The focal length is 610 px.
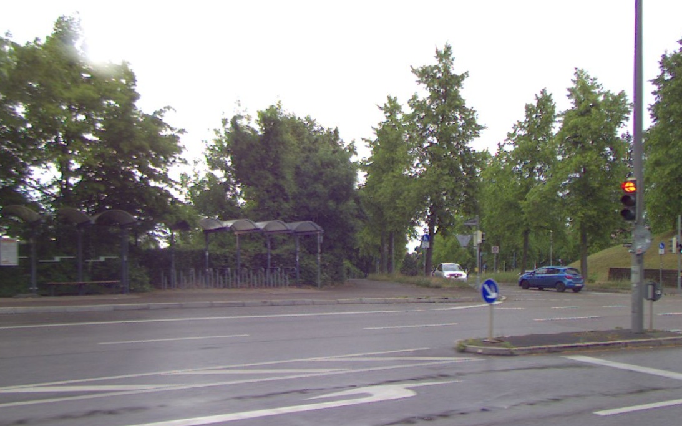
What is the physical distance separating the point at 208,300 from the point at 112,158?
5.82 meters

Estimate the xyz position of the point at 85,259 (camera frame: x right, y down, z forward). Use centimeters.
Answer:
(-923, 159, 2146)

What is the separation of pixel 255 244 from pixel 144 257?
5507mm

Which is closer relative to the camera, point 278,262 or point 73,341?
point 73,341

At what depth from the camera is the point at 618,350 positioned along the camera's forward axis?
10819 mm

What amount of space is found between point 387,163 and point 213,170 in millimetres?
16372

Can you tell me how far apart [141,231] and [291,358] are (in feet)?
62.9

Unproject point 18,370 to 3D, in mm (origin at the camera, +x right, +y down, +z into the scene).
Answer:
(-3978, 1853, 7157)

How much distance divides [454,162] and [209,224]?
1611cm

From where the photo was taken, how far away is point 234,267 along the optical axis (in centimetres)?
2646

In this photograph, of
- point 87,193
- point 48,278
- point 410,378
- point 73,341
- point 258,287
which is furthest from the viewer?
point 258,287

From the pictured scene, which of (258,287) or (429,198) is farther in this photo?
(429,198)

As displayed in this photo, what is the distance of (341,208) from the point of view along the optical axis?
29.4m

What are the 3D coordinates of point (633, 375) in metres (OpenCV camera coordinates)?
(3.89, 2.11, 8.44)

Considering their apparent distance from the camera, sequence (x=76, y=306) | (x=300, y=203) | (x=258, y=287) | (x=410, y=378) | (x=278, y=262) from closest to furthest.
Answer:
1. (x=410, y=378)
2. (x=76, y=306)
3. (x=258, y=287)
4. (x=278, y=262)
5. (x=300, y=203)

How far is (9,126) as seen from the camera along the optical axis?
19537mm

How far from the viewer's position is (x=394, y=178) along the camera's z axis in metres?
36.7

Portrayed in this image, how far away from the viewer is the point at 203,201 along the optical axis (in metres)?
28.5

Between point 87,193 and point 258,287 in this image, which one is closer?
point 87,193

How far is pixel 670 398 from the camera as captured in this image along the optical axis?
7.02 metres

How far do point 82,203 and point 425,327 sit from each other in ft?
45.6

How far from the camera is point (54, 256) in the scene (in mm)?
19877

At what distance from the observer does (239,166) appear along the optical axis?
29165 millimetres
